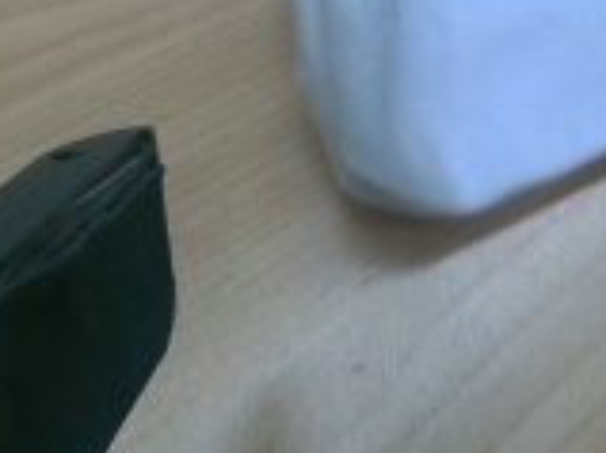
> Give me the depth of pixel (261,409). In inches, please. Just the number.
5.6
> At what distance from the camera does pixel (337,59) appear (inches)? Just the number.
5.9
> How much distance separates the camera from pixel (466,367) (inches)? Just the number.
5.6
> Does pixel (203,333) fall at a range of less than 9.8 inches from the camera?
Yes.
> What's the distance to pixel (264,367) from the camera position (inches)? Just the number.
5.7
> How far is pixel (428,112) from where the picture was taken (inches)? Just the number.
6.0
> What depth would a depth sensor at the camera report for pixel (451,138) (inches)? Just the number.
5.9
